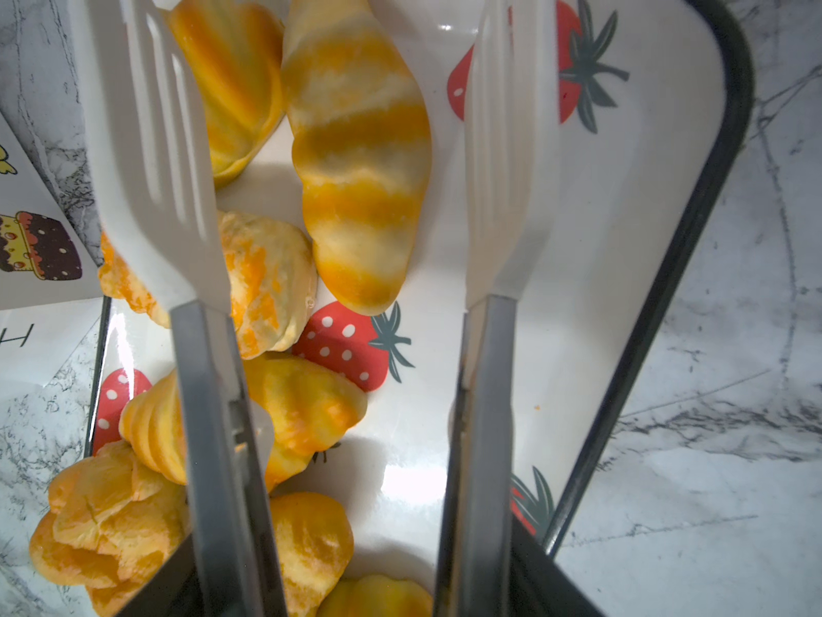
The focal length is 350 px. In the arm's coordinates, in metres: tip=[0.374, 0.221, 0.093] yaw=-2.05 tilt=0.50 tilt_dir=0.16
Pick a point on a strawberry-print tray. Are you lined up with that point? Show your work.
Strawberry-print tray: pixel (653, 110)
Going straight down, the gripper lands at: (426, 402)
Gap right in the image ≈ 0.082 m
Gap up in the image ≈ 0.114 m
Image right, in the arm's axes = (cos(yaw), sin(yaw)) = (cos(-2.05), sin(-2.05)) = (-0.461, -0.887)
Image up, in the arm's axes = (-sin(yaw), cos(yaw)) = (0.887, -0.461)
Move = gap right × image right + gap up × image up = 0.082 × (-0.461, -0.887) + 0.114 × (0.887, -0.461) = (0.063, -0.125) m
Target = tip + move = (0.374, 0.221) + (0.063, -0.125) = (0.437, 0.096) m
Length of the move = √(0.063² + (-0.125)²) = 0.140 m
Lined up (within 0.02 m)? 0.140 ≥ 0.02, so no
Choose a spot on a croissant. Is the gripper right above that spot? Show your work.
Croissant: pixel (359, 121)
Going straight down, the gripper lands at: (426, 402)
Gap right in the image ≈ -0.021 m
Gap up in the image ≈ 0.111 m
Image right, in the arm's axes = (cos(yaw), sin(yaw)) = (cos(-2.05), sin(-2.05)) = (-0.461, -0.887)
Image up, in the arm's axes = (-sin(yaw), cos(yaw)) = (0.887, -0.461)
Move = gap right × image right + gap up × image up = -0.021 × (-0.461, -0.887) + 0.111 × (0.887, -0.461) = (0.108, -0.033) m
Target = tip + move = (0.374, 0.221) + (0.108, -0.033) = (0.482, 0.188) m
Length of the move = √(0.108² + (-0.033)²) = 0.113 m
Lined up (within 0.02 m)? 0.113 ≥ 0.02, so no
